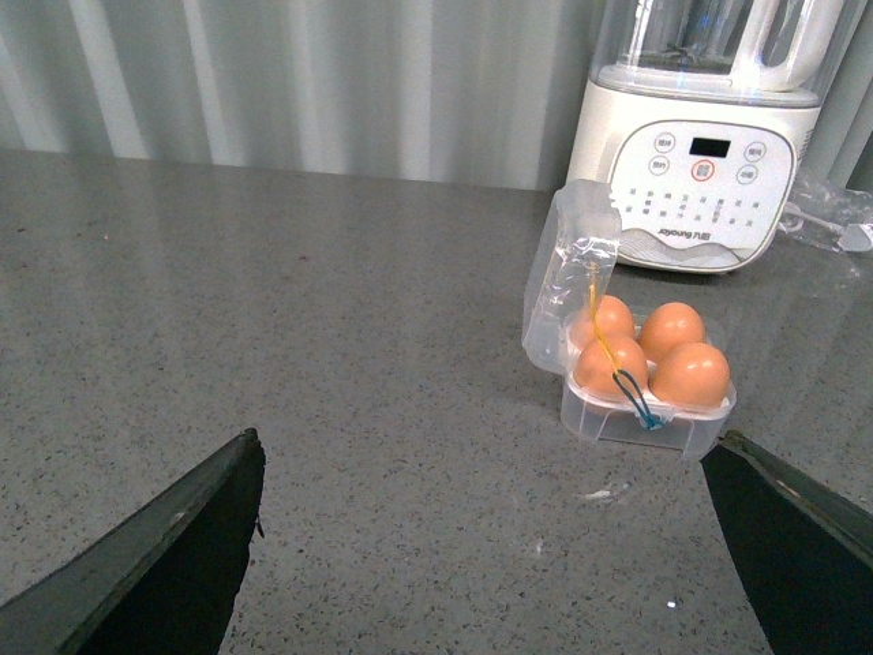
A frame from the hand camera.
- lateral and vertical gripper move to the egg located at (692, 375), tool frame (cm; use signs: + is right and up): (+13.7, -10.4)
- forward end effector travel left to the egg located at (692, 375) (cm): 17.7
